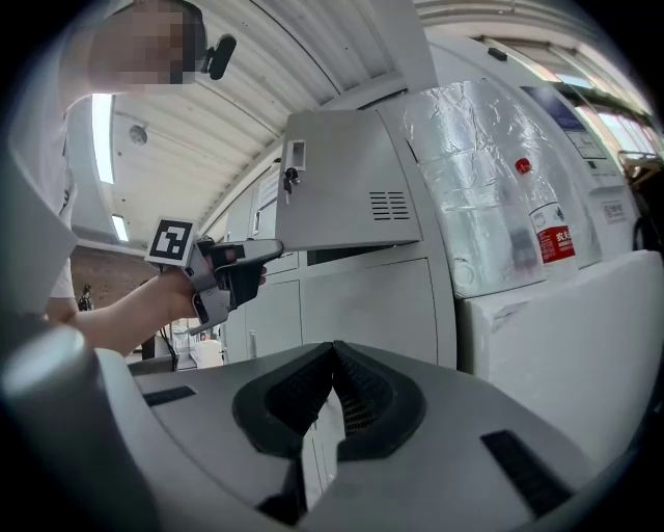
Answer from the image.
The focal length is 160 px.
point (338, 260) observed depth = 33.5 centimetres
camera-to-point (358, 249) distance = 31.5 centimetres
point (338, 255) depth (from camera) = 33.8 centimetres
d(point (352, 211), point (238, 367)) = 26.4 centimetres
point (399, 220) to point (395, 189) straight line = 6.8 centimetres
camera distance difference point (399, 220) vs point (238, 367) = 19.8 centimetres
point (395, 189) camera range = 27.6 centimetres
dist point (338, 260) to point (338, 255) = 1.2 centimetres
